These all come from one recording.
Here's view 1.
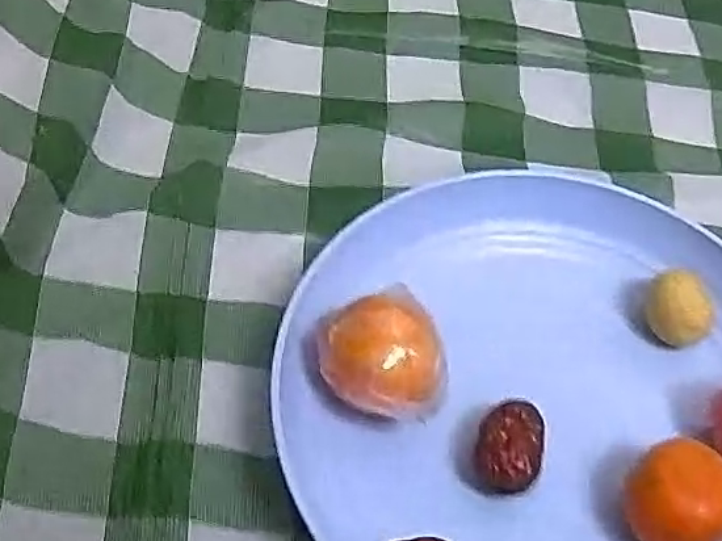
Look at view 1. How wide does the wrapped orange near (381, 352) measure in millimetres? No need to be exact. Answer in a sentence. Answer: A grasp on the wrapped orange near (381, 352) requires a jaw opening of about 39 mm.
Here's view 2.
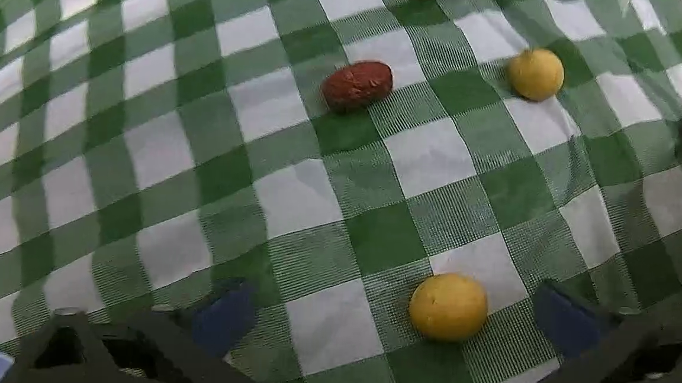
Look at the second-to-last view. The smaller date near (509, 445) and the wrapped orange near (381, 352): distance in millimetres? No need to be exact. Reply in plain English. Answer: Straight-line distance, the smaller date near (509, 445) to the wrapped orange near (381, 352): 49 mm.
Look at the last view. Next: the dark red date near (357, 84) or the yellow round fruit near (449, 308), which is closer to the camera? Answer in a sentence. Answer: Of the yellow round fruit near (449, 308) and the dark red date near (357, 84), the one nearer the lens is the yellow round fruit.
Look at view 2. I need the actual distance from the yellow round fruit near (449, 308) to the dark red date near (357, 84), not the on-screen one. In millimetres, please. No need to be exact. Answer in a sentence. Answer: Measured point to point, the yellow round fruit near (449, 308) and the dark red date near (357, 84) are 103 mm apart.
